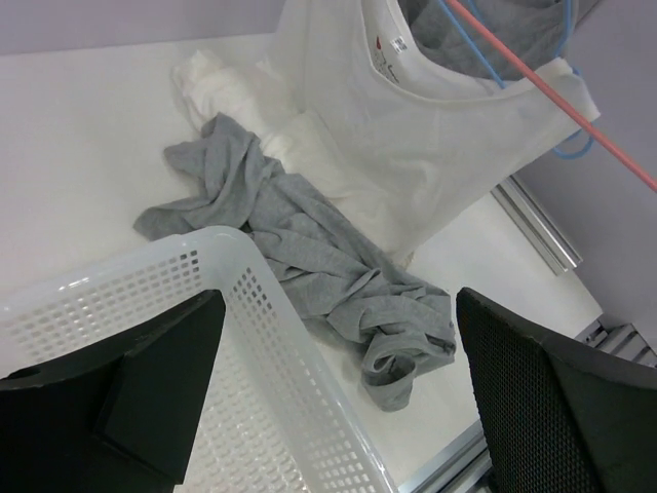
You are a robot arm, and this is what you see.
Work out how far the spot at [562, 258] is from the camera's viewpoint.
66 centimeters

Work out how far the spot at [290, 374] is from the camera's viewpoint.
39 centimeters

Work out how far the spot at [407, 419] is from the camera's viewpoint.
48 centimeters

Work out how far the spot at [311, 442] is from the camera's viewpoint.
38 centimeters

